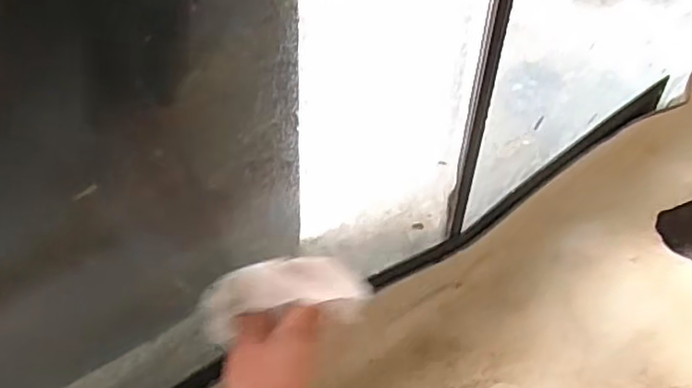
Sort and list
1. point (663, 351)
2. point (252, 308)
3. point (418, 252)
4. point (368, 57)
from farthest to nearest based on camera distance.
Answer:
point (368, 57) > point (663, 351) > point (418, 252) > point (252, 308)

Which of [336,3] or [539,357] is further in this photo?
[336,3]

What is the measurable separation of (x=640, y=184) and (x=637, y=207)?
3.1cm

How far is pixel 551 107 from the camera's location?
35.62 inches

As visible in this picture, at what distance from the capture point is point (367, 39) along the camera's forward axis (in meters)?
0.98

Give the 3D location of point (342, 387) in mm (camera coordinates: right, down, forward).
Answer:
(-4, 211, 722)

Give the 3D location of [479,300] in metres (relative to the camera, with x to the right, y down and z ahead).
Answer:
(0.153, 0.122, 0.757)

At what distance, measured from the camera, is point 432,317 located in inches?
29.72

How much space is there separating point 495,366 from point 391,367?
113mm

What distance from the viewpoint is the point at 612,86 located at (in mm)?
901

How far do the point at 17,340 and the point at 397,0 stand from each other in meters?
0.69

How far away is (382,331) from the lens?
74.6 cm

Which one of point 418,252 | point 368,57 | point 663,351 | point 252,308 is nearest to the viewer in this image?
point 252,308

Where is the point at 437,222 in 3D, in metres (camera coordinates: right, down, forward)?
(0.088, 0.027, 0.637)

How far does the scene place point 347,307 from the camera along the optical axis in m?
0.51

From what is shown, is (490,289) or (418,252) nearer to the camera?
(418,252)

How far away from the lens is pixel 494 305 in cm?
75.5

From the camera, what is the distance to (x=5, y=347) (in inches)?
32.11

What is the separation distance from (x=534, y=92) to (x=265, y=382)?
613mm

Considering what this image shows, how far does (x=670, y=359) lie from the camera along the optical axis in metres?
0.72

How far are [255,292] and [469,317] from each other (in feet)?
1.14

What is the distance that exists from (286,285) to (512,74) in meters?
0.56

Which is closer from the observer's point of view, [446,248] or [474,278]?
[446,248]
